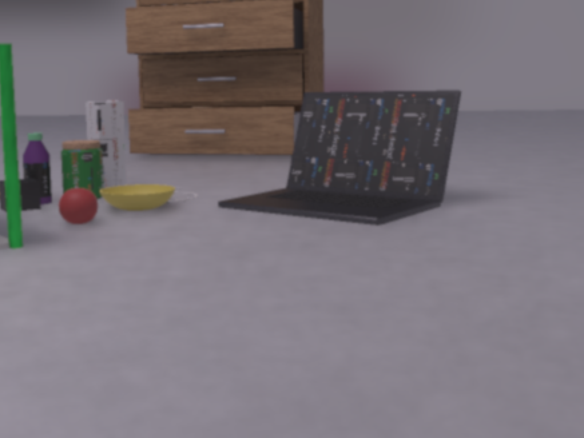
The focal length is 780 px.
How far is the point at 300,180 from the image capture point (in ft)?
5.592

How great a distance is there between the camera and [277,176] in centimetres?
201.2

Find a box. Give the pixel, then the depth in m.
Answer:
(108, 138), 1.730 m

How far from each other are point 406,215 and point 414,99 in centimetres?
30.0

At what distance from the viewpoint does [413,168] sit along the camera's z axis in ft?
5.129

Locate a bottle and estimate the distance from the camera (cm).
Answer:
[38, 166], 156.5 cm

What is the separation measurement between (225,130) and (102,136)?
0.777 meters

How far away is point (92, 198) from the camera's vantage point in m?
1.343

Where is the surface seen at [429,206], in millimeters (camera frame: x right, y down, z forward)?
(252, -24, 1480)

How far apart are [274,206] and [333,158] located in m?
0.258

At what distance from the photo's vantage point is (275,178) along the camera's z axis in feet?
6.512

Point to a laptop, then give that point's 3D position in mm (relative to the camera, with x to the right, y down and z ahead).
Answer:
[365, 158], at (150, -125, 1627)

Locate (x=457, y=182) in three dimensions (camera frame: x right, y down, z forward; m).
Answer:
(0.384, -0.087, 1.873)

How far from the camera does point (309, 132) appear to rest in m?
1.717

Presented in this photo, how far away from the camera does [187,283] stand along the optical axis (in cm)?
95.5

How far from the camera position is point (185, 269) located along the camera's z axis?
102.9 centimetres
